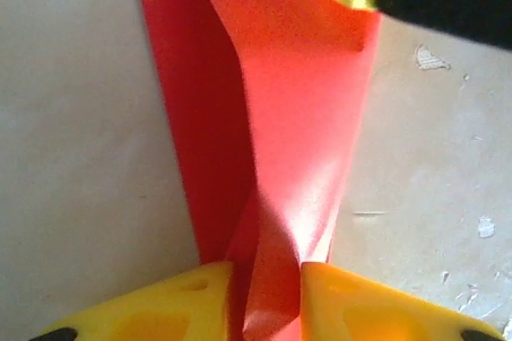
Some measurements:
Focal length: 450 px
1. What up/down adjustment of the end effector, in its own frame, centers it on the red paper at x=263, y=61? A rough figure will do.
Up by 4 cm.
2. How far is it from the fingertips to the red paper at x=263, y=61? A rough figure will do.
~5 cm.
